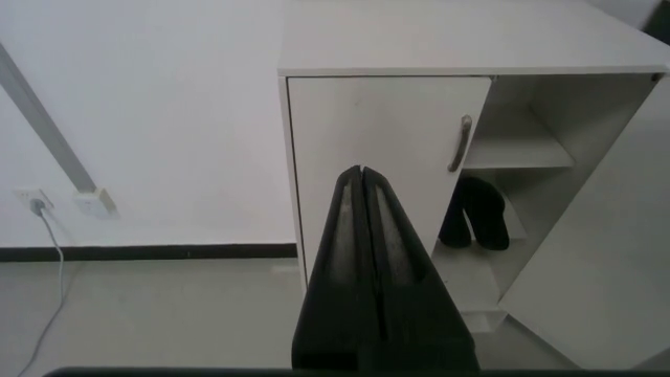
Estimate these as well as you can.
How far is pixel (x=86, y=294) from me, looking through this camera in cm? Round it.
approximately 98cm

dist pixel (x=86, y=294) to pixel (x=590, y=221) in cm? Round it.
approximately 124cm

Check if pixel (x=593, y=322) is closer to camera than pixel (x=268, y=223). Return a boolean.
true

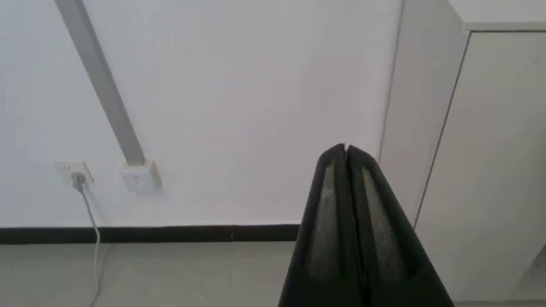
How far is pixel (x=31, y=60) from me, looking through this camera in cm? Round it.
approximately 76cm

dist pixel (x=90, y=31) to pixel (x=31, y=60) in cm? Round it.
approximately 14cm

Check if pixel (x=40, y=12) is closer to camera than pixel (x=160, y=299). Return a boolean.
true

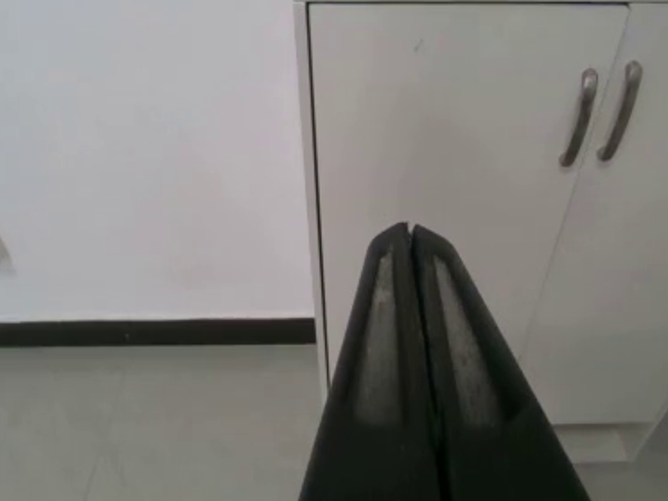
How far is pixel (x=205, y=311) from me, looking through this camera in cm? Round it.
approximately 106cm

dist pixel (x=273, y=13) to pixel (x=114, y=74) in cm? Round it.
approximately 22cm

Check if pixel (x=171, y=406) is closer to camera than pixel (x=114, y=74). Return a boolean.
false

